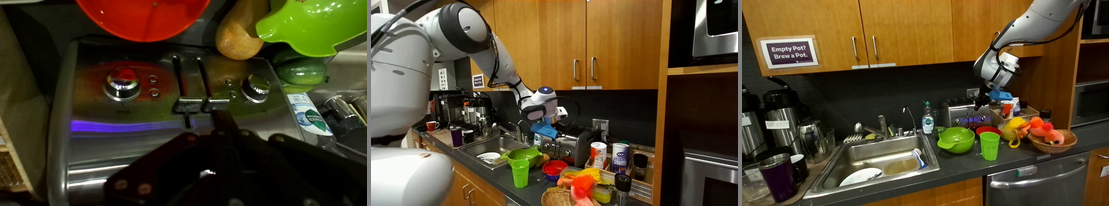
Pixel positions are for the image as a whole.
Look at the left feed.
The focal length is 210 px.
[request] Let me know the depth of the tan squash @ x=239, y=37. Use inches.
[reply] 10.0in
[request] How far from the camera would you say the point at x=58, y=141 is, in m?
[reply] 0.186m
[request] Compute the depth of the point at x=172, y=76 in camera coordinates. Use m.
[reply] 0.248m
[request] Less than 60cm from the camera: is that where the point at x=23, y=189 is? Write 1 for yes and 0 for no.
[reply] 1
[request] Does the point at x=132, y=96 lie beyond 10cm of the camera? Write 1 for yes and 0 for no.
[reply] 1
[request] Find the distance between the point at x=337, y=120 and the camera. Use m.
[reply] 0.507m
